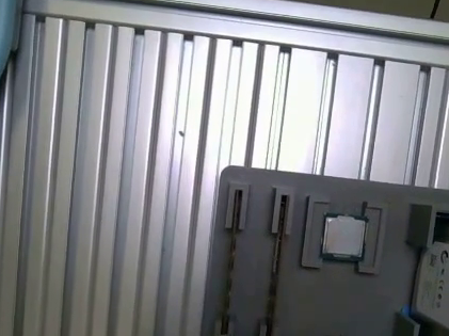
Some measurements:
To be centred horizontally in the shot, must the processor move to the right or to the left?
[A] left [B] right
[A] left
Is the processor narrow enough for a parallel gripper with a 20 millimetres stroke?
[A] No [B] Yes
[A] No
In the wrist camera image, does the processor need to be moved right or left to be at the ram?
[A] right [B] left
[B] left
